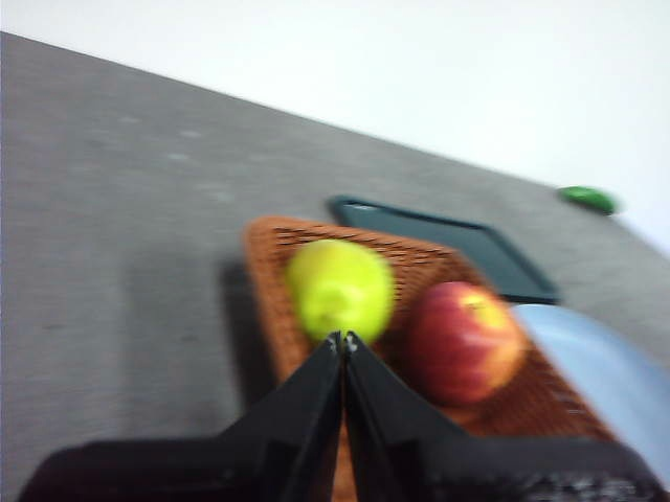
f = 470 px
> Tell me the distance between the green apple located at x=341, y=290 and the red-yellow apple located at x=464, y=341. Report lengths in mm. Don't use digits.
eighty millimetres
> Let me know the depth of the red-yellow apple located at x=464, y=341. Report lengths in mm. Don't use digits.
two hundred seventy-nine millimetres
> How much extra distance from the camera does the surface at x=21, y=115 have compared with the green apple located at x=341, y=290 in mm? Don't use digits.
one hundred seventy-seven millimetres
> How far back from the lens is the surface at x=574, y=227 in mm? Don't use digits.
eight hundred seventy-seven millimetres
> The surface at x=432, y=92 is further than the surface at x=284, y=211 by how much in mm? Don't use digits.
three hundred seventy-three millimetres
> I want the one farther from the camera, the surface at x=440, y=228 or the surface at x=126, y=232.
the surface at x=440, y=228
